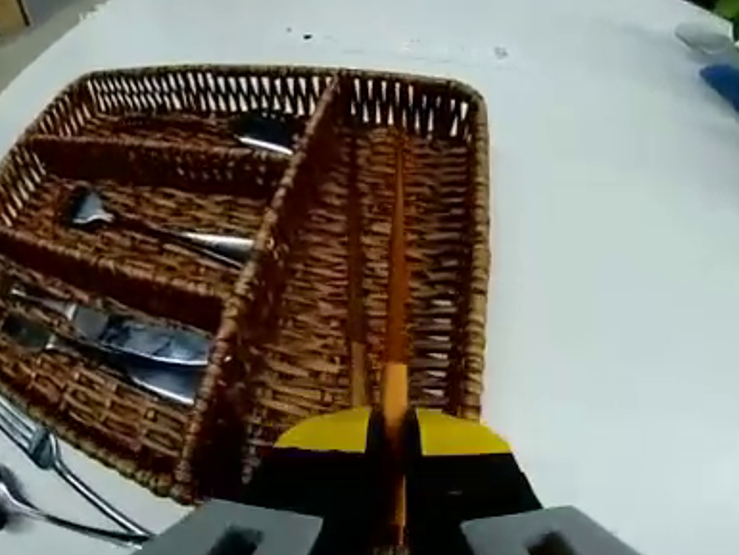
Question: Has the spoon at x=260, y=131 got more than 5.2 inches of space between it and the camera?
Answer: Yep.

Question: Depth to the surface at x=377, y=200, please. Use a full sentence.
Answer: Looking through the camera, the surface at x=377, y=200 is about 24.1 centimetres away.

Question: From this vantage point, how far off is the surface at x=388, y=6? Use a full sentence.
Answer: The distance from the camera to the surface at x=388, y=6 is 41.1 centimetres.

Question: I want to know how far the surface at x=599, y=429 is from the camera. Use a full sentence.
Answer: The estimated depth of the surface at x=599, y=429 from the camera is 17.3 centimetres.

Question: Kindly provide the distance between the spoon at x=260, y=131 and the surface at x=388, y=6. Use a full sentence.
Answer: A straight line from the spoon at x=260, y=131 to the surface at x=388, y=6 would be 28.7 centimetres long.

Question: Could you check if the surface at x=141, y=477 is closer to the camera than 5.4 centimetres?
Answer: Nope.

